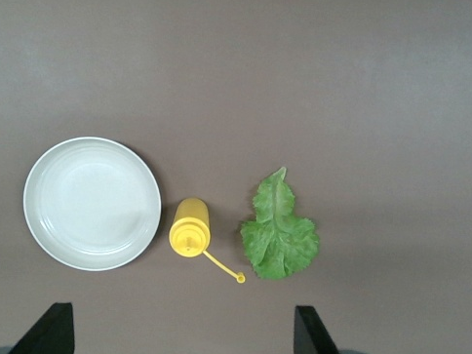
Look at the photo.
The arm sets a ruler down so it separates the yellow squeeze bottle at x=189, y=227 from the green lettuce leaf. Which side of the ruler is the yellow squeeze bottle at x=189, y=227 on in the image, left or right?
left
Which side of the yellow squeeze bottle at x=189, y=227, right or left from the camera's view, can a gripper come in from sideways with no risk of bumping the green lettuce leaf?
left
